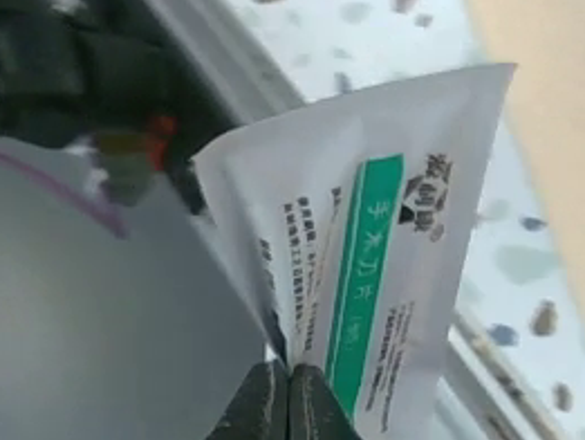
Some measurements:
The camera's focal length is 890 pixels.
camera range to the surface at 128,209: 65.4cm
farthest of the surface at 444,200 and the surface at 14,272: the surface at 14,272
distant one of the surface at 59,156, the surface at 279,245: the surface at 59,156
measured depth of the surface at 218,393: 60.2cm
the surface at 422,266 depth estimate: 13.9cm
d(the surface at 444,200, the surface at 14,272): 70.4cm
